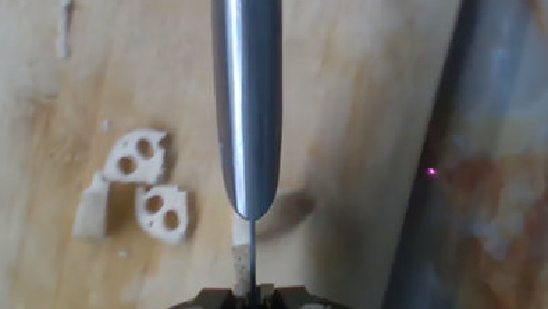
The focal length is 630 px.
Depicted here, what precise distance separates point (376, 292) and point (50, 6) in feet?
0.688

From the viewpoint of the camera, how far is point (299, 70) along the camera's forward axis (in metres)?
0.298

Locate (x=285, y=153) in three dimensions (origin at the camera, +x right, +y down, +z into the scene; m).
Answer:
(0.006, 0.000, 0.304)

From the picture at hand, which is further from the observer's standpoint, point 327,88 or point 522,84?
point 522,84

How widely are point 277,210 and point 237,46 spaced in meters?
0.172

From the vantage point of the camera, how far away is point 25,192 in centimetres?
30.3

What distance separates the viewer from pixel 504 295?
341 millimetres

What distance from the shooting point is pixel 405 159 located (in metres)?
0.307

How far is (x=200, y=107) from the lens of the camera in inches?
11.82

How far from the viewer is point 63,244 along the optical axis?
30.8 centimetres

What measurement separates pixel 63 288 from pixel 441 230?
0.195m

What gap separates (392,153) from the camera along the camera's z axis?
12.05 inches

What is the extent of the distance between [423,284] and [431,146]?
7.4 cm

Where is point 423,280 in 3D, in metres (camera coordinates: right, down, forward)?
(0.079, 0.066, 0.338)

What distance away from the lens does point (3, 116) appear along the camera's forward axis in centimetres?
29.7

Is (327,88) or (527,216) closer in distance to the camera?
(327,88)

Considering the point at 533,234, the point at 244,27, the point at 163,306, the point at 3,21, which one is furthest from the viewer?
the point at 533,234

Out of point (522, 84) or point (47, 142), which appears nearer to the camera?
point (47, 142)

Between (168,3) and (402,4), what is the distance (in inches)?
4.35

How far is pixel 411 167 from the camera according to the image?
309mm

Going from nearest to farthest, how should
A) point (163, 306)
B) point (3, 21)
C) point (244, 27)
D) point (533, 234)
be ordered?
point (244, 27) → point (3, 21) → point (163, 306) → point (533, 234)

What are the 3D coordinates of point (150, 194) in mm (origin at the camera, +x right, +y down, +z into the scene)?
(-59, 19, 300)

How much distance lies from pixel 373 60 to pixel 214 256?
123 millimetres
